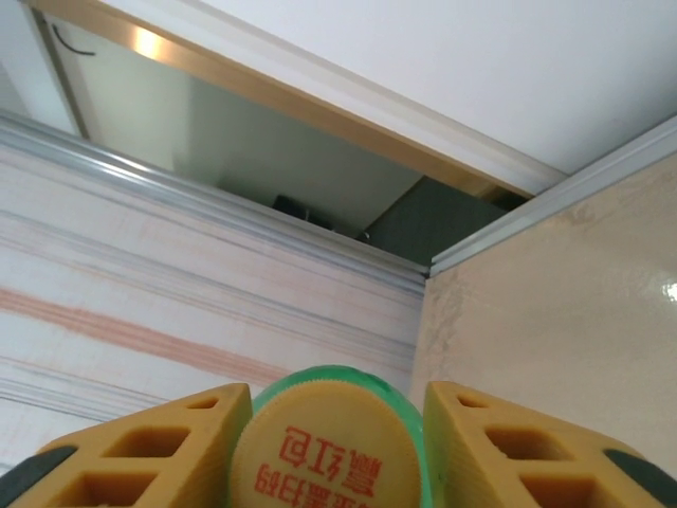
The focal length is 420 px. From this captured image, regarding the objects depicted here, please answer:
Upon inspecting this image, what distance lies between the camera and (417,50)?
46.1 centimetres

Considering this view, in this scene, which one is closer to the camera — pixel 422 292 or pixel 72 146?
pixel 72 146

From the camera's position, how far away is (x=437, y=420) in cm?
7.9

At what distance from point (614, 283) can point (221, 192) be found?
57.7cm

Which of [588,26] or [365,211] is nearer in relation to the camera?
[588,26]

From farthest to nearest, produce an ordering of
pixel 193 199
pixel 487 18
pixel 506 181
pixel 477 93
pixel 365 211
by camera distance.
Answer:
1. pixel 365 211
2. pixel 193 199
3. pixel 506 181
4. pixel 477 93
5. pixel 487 18

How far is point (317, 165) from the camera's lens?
3193mm

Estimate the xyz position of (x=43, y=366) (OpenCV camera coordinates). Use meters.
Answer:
(-0.406, 0.160, 0.574)

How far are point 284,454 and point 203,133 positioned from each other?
3.335 metres

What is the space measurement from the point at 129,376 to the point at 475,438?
64.6 cm

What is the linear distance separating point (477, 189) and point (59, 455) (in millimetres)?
649

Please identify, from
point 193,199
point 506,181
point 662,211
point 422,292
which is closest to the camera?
point 662,211

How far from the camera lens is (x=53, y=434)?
0.553 m

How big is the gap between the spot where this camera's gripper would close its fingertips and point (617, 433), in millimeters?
343

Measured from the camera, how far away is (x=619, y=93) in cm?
44.8

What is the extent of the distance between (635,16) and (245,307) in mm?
608

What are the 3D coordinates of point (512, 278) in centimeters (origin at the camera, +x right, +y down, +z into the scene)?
(22.0, 3.4, 51.9)

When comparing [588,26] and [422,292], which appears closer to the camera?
[588,26]

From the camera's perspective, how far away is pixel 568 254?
444mm

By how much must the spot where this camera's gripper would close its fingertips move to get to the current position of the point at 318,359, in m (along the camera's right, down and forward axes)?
(-0.030, 0.148, 0.610)

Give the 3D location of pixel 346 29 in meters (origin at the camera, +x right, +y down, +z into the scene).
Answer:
(0.011, -0.245, 0.457)

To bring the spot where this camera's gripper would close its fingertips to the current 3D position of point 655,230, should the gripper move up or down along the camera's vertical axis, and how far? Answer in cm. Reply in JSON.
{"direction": "up", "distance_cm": 5.2}

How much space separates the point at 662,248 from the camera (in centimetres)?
34.7

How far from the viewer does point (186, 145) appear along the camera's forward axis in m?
3.279

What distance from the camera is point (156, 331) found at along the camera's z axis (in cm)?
63.5

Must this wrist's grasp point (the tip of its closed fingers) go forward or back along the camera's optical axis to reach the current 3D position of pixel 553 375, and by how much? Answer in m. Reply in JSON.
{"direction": "forward", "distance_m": 0.314}

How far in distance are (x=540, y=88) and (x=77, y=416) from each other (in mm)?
723
